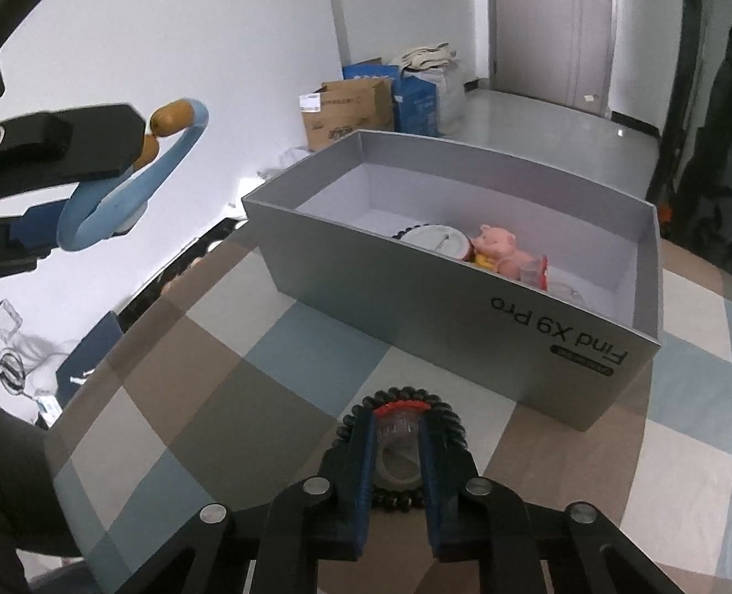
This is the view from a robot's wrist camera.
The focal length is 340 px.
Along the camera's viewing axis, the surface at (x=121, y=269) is 77.6 cm out.
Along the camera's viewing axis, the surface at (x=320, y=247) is 14.0 cm out.
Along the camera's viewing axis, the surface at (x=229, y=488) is 11.9 cm out.
